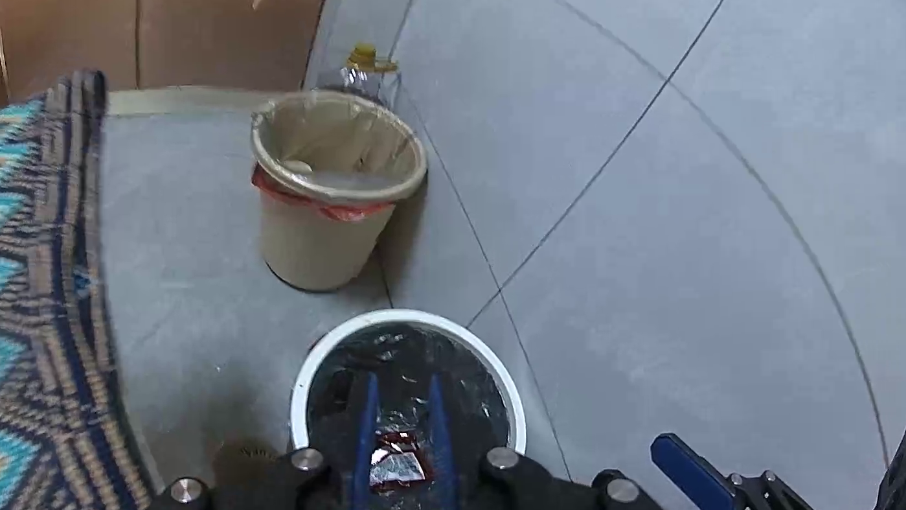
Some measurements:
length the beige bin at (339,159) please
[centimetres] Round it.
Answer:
I'd say 35 centimetres.
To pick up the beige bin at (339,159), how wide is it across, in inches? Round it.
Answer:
About 9 inches across.
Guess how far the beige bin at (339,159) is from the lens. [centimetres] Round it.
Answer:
Estimated at 73 centimetres.
